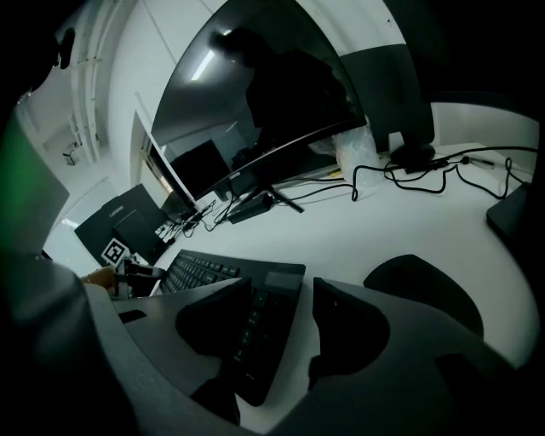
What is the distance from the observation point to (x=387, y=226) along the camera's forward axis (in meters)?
0.129

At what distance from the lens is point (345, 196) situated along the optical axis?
0.217m

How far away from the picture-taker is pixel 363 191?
0.663ft

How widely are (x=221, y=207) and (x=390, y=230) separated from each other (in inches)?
24.47

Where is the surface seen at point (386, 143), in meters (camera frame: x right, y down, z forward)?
(0.262, -0.173, 0.230)

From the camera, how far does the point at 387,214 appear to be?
0.465 feet

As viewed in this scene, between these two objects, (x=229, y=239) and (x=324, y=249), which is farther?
(x=229, y=239)

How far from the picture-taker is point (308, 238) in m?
0.186

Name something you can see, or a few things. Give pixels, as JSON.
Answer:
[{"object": "dark mound", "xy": [416, 286]}, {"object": "keyboard", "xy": [200, 267]}]

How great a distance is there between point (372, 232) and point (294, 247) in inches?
4.25

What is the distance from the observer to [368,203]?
17.5 centimetres

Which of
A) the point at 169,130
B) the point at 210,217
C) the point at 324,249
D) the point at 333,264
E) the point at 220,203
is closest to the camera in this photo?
the point at 333,264

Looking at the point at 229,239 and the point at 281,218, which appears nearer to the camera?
the point at 281,218

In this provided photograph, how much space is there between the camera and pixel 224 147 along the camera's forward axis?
284 mm

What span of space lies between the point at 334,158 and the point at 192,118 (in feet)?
1.280

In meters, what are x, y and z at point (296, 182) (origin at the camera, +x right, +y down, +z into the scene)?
(0.057, -0.095, 0.367)

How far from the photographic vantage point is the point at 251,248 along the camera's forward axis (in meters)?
0.233

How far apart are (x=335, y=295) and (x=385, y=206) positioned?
163 millimetres
